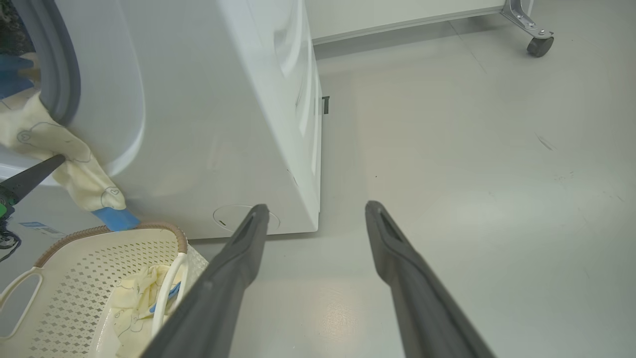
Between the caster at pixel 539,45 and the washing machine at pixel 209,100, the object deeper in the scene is the caster.
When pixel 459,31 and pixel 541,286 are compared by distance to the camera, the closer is pixel 541,286.
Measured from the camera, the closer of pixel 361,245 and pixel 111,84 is pixel 111,84.
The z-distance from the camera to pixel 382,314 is 35.7 cm.
